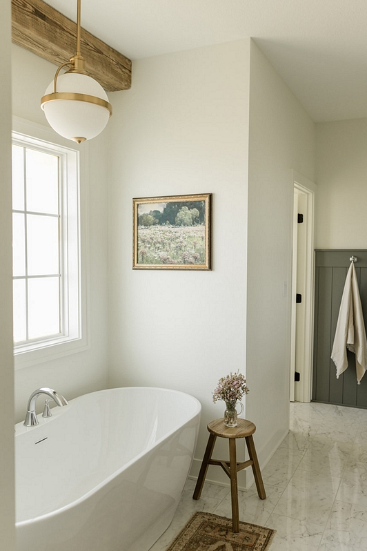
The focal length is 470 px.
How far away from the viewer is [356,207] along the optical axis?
4422mm

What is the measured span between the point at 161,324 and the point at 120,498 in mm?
1377

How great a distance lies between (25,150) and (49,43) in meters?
0.59

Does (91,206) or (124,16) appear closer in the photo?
(124,16)

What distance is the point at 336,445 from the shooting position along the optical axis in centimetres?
353

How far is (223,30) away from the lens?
8.86ft

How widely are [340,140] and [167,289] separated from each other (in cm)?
251

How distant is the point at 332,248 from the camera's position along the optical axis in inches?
178

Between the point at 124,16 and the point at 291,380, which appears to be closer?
the point at 124,16

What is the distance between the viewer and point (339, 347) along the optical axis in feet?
14.1

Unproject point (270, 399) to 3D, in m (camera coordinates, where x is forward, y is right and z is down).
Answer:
(3.32, 0.62, 0.88)

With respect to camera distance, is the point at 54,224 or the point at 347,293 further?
the point at 347,293

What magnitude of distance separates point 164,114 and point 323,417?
289 cm

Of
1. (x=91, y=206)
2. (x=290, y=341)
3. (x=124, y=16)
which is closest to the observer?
(x=124, y=16)

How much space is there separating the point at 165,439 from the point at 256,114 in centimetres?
196

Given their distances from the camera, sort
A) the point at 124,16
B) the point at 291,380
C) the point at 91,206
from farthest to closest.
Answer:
the point at 291,380 > the point at 91,206 > the point at 124,16

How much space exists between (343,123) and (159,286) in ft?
8.56

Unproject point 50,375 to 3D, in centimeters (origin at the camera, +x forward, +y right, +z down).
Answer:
(282, -78, 59)

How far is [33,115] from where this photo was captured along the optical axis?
2655 mm

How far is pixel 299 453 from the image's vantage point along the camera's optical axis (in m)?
3.37

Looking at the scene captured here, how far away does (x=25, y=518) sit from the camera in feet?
7.23

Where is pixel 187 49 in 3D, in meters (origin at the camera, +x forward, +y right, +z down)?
(2.97, 0.02, -1.41)

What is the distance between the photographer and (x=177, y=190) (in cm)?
303
